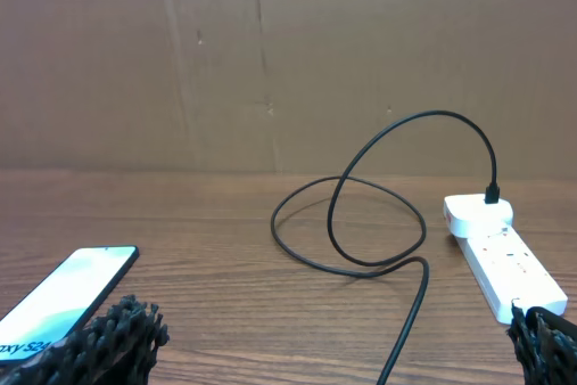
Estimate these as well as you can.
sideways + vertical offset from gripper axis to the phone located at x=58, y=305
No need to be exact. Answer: left by 27 centimetres; down by 17 centimetres
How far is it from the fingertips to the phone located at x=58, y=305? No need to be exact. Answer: 38 centimetres
